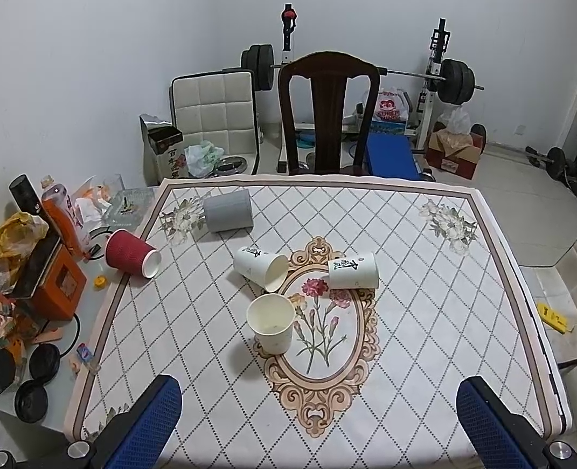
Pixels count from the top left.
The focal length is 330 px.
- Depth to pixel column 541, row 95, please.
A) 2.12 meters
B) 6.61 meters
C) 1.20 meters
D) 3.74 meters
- A
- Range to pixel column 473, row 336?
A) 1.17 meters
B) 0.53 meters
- B
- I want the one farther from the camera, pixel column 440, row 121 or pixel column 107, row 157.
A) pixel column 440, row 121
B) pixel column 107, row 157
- A
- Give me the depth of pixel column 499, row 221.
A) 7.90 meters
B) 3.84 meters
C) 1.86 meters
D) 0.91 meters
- C
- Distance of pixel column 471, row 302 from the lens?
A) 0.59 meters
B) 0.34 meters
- A
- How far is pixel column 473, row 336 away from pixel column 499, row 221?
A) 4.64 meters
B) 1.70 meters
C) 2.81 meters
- B
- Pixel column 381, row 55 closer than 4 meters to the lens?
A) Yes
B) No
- A
